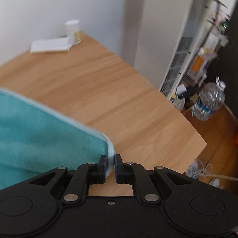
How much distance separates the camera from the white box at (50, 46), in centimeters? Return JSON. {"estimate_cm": 28.4}
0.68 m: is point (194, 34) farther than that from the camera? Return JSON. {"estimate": false}
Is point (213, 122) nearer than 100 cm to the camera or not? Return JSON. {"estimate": false}
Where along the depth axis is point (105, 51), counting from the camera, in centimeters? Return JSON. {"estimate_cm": 29.5}
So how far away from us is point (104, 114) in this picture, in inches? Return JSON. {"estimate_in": 8.0}
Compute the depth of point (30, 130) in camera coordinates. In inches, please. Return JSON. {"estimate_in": 6.8}
